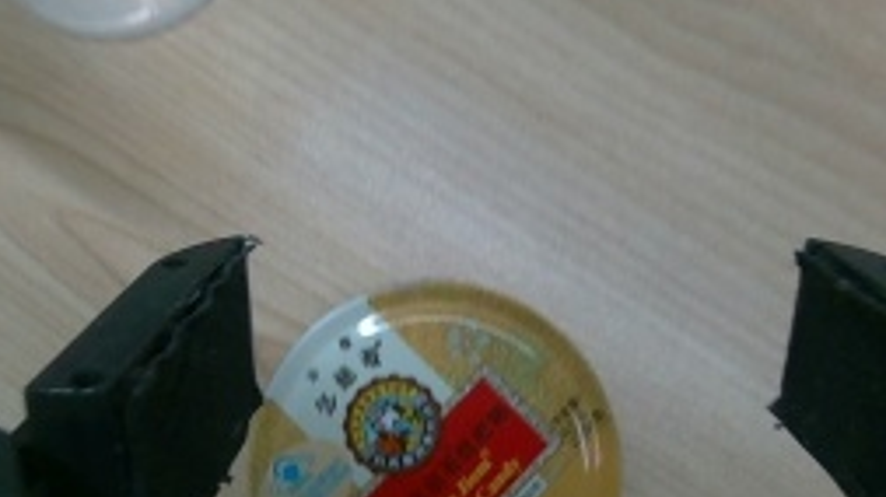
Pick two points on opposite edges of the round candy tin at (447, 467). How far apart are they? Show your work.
Actual size ≈ 6.7 cm
Edges: (253, 467), (618, 467)
Size in the image = 618 - 253 = 365 px
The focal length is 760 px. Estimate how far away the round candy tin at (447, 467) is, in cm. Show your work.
Distance from the camera = focal length * actual size / size in the image = 760 * 6.7 / 365 = 14.0 cm
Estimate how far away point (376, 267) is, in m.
0.167
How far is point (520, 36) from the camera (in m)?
0.179
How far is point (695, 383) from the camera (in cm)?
17.0
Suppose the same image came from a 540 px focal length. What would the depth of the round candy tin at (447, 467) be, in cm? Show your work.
Distance from the camera = focal length * actual size / size in the image = 540 * 6.7 / 365 = 9.9 cm
